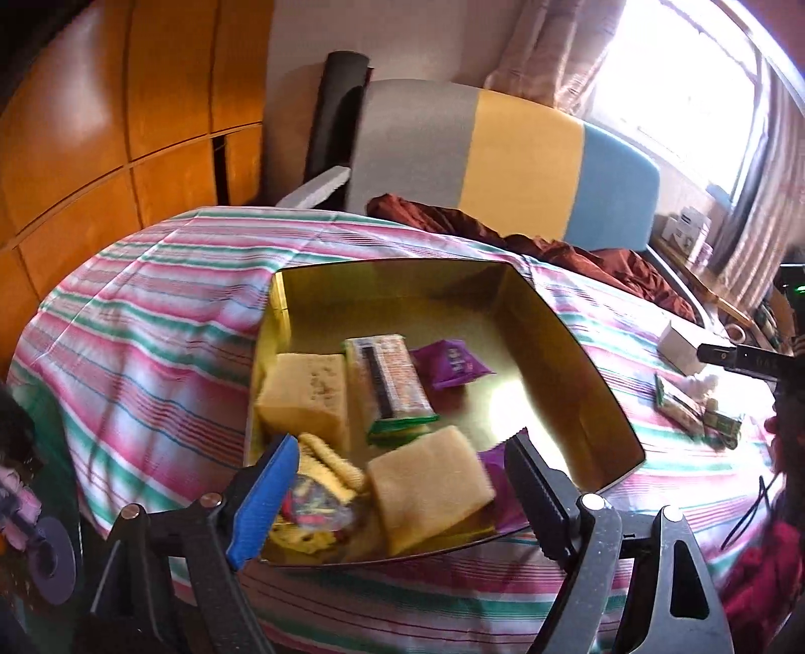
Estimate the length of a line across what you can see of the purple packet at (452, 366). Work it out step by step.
Real size ≈ 4.2 cm
Edge pixels: (442, 340), (460, 385)
Apparent size = sqrt((460 - 442)^2 + (385 - 340)^2) = 48 px
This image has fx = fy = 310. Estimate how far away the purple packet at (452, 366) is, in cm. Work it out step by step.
Distance from the camera = focal length * real size / apparent size = 310 * 4.2 / 48 = 27.1 cm
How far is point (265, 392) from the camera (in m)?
0.20
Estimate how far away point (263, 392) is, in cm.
19.7
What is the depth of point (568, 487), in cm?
7.4
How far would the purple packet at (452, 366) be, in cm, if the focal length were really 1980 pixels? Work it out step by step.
Distance from the camera = focal length * real size / apparent size = 1980 * 4.2 / 48 = 173.2 cm
